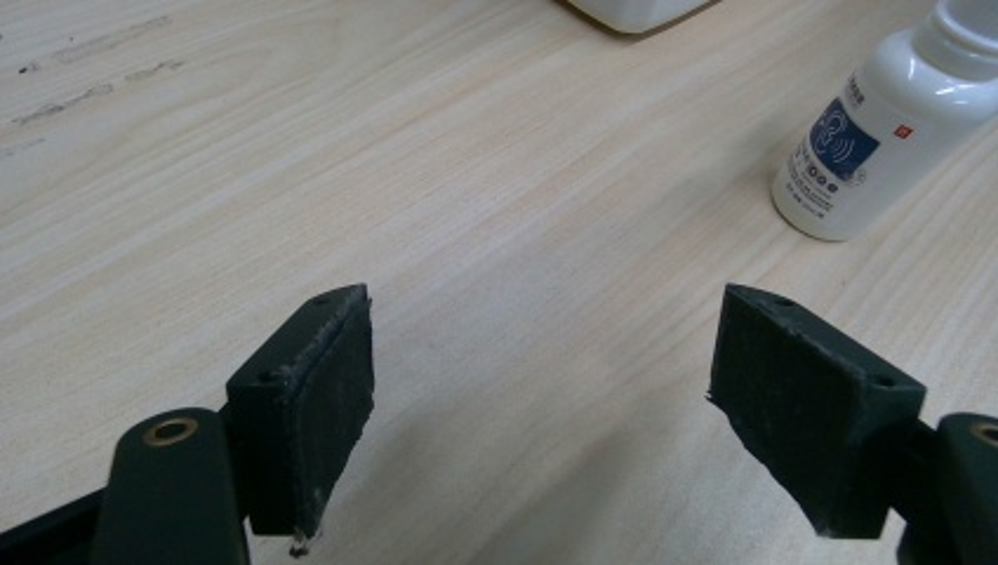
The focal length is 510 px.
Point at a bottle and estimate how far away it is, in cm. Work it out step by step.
Location: (879, 130)
Opposite edges: (855, 69), (936, 164)
Apparent size = √((936 − 855)² + (164 − 69)²) = 125 px
Actual size ≈ 3.0 cm
Depth = focal length × actual size ÷ apparent size = 510 × 3.0 ÷ 125 = 12.2 cm
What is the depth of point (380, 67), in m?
0.183
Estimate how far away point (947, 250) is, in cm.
15.9
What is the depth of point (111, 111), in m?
0.164
